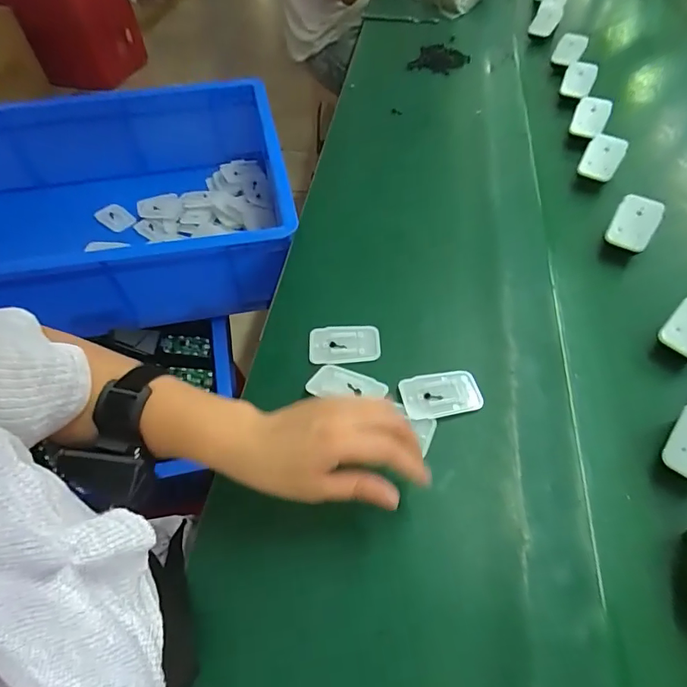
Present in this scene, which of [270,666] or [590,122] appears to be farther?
[590,122]

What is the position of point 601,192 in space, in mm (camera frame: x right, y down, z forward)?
(315, -184, 546)

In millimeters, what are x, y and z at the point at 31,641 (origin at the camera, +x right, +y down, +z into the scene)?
(-106, 102, 152)

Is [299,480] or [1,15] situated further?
[1,15]

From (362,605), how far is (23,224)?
84.1cm

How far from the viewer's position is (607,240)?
48.2 centimetres

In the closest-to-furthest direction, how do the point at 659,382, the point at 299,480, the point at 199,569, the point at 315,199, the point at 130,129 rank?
the point at 299,480 → the point at 199,569 → the point at 659,382 → the point at 315,199 → the point at 130,129

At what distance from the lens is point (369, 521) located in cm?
35.2

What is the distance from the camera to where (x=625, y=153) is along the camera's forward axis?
1.750ft

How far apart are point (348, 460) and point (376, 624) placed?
0.126 metres

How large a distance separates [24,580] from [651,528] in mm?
397

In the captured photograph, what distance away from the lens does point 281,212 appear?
72.2cm

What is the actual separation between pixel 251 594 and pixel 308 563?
0.047 m

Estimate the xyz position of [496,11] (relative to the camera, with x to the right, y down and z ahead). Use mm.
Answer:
(290, -630, 850)

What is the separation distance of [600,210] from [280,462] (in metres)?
0.481

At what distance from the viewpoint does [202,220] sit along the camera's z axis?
72.1 cm

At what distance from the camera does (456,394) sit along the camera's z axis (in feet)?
1.318

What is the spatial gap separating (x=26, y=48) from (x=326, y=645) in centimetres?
219.1

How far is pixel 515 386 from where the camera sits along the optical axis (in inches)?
16.16

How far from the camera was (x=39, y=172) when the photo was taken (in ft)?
2.445

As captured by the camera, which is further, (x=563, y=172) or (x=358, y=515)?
(x=563, y=172)

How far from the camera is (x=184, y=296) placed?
584mm

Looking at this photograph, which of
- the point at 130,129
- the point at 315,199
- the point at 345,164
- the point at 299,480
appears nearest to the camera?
the point at 299,480
